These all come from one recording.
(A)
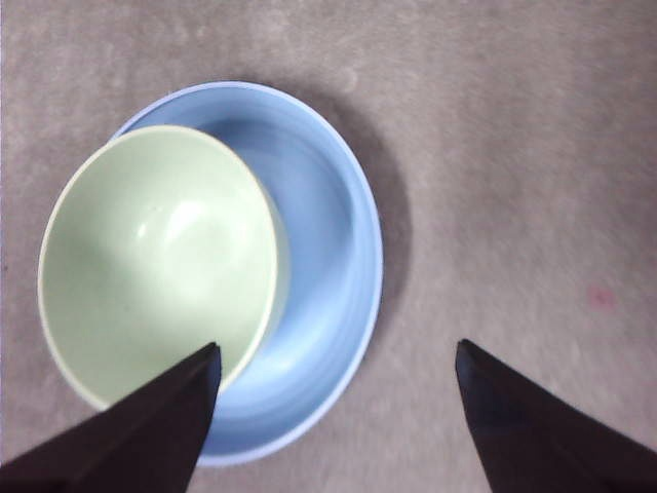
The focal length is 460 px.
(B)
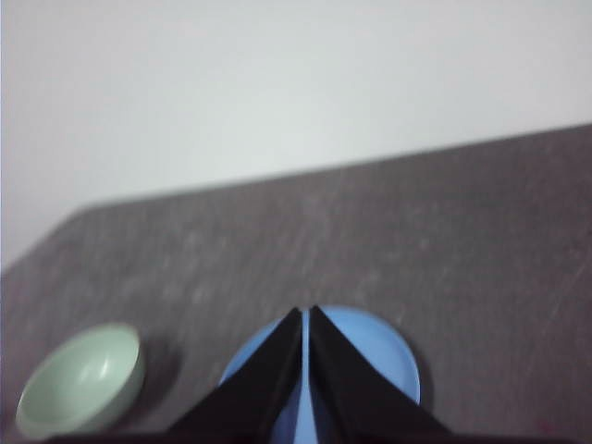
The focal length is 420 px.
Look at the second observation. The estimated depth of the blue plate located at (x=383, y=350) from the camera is 426 millimetres.
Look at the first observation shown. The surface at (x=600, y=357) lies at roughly 207 millimetres from the camera.
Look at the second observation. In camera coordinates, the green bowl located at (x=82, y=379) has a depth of 508 millimetres.
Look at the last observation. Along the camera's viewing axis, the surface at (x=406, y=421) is 69 millimetres out.
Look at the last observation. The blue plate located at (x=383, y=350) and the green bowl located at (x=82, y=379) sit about 363 millimetres from each other.
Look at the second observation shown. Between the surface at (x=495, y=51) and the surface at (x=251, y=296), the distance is 531 millimetres.
